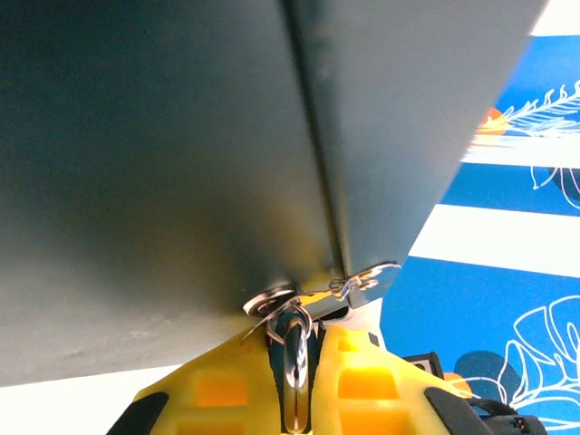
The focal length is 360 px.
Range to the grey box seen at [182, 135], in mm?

Depth: 32mm.

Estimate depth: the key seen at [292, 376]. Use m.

Maybe 0.064m.

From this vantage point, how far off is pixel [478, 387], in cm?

About 59.9cm.

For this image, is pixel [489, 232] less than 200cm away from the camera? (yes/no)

yes

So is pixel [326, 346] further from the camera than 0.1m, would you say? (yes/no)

no

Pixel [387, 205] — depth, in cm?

Estimated at 6.1cm.

